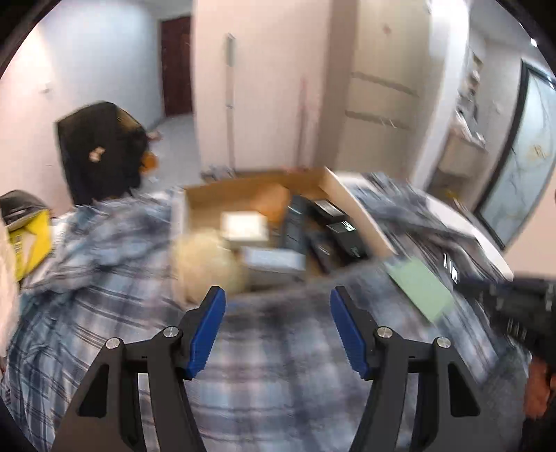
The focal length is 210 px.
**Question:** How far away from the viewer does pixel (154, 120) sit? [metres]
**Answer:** Approximately 2.92 m

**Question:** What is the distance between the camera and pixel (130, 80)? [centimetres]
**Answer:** Approximately 183 cm

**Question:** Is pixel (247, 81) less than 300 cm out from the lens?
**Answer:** Yes

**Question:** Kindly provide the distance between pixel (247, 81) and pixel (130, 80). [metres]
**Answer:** Approximately 2.21 m

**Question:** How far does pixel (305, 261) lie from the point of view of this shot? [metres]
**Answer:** Approximately 0.26 m

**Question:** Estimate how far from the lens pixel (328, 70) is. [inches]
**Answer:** Approximately 45 in

